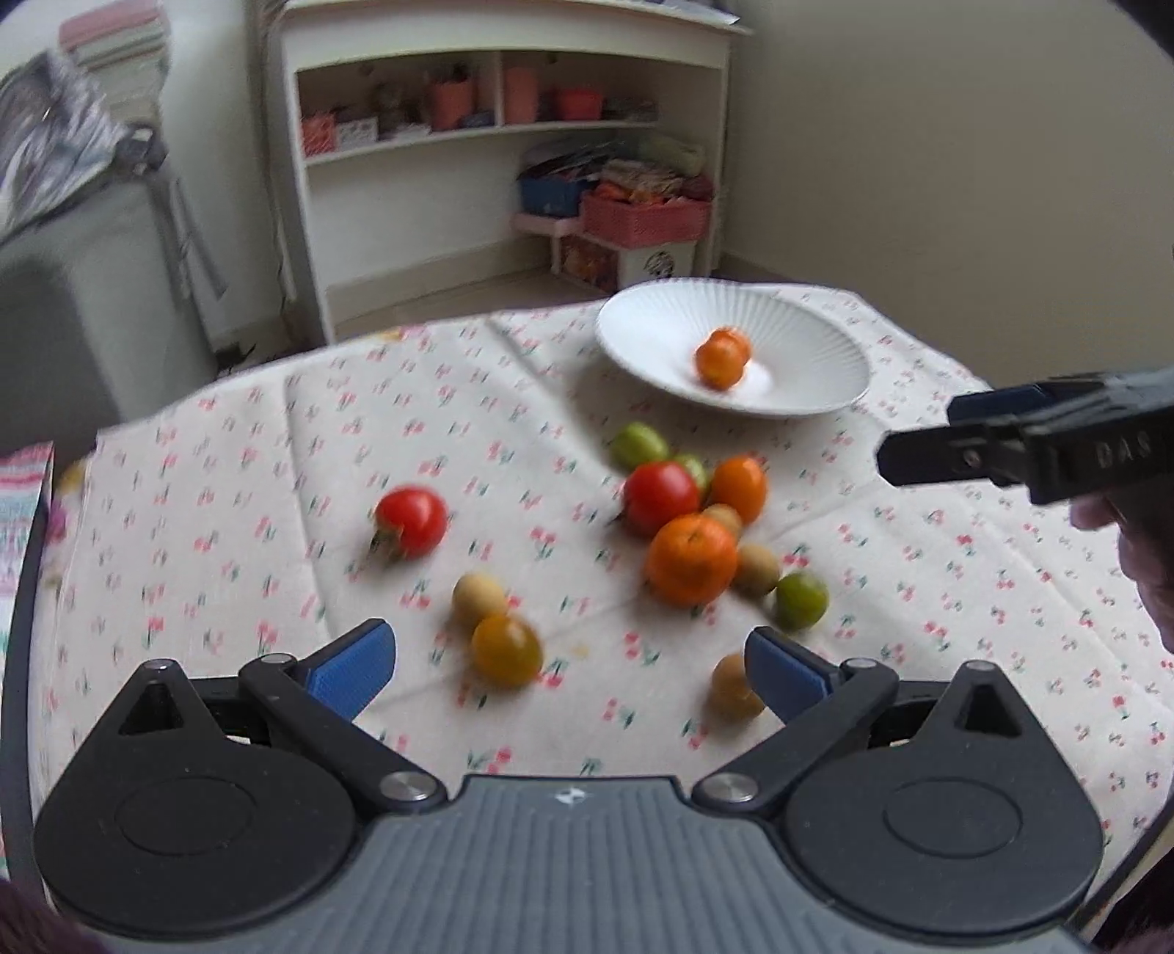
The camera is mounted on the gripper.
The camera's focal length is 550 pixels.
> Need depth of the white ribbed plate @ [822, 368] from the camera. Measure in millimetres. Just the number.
385
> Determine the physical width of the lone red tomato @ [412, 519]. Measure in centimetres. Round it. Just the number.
4
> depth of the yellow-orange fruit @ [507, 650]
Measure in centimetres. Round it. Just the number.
21
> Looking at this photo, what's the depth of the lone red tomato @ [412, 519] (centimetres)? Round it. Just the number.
26
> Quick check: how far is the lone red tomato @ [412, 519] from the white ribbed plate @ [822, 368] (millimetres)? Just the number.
322
